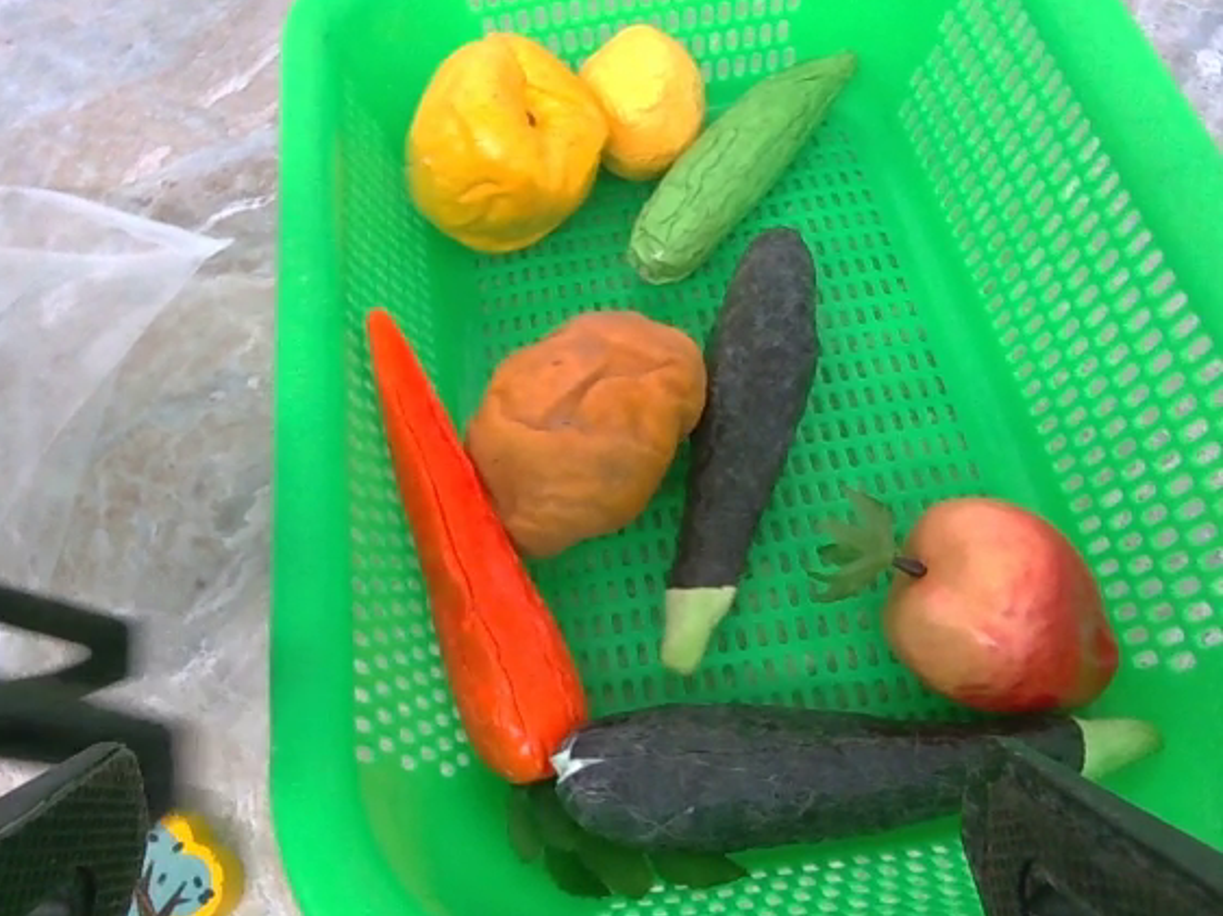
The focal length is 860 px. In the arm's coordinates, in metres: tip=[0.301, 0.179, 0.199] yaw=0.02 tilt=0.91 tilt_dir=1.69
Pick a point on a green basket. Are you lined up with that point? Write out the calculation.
Green basket: at (305, 499)
Where the gripper would land if it went straight down: (621, 846)
Error right in the picture ~ -0.074 m
Error up in the picture ~ 0.081 m
Picture right, in the arm's axes = (cos(yaw), sin(yaw)) = (cos(0.02), sin(0.02)) = (1.000, 0.020)
Picture up, in the arm's axes = (-sin(yaw), cos(yaw)) = (-0.020, 1.000)
Move = error right * picture right + error up * picture up = -0.074 * (1.000, 0.020) + 0.081 * (-0.020, 1.000) = (-0.076, 0.080) m
New position = tip + move = (0.301, 0.179) + (-0.076, 0.080) = (0.225, 0.259) m
Distance to move = sqrt((-0.076)**2 + 0.080**2) = 0.110 m
Lined up (within 0.02 m)? 0.110 >= 0.02, so no
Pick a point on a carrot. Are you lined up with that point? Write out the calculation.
Carrot: at (473, 608)
Where the gripper would land if it went straight down: (621, 846)
Error right in the picture ~ -0.040 m
Error up in the picture ~ 0.064 m
Picture right, in the arm's axes = (cos(yaw), sin(yaw)) = (cos(0.02), sin(0.02)) = (1.000, 0.020)
Picture up, in the arm's axes = (-sin(yaw), cos(yaw)) = (-0.020, 1.000)
Move = error right * picture right + error up * picture up = -0.040 * (1.000, 0.020) + 0.064 * (-0.020, 1.000) = (-0.041, 0.063) m
New position = tip + move = (0.301, 0.179) + (-0.041, 0.063) = (0.260, 0.242) m
Distance to move = sqrt((-0.041)**2 + 0.063**2) = 0.075 m
Lined up (within 0.02 m)? 0.075 >= 0.02, so no
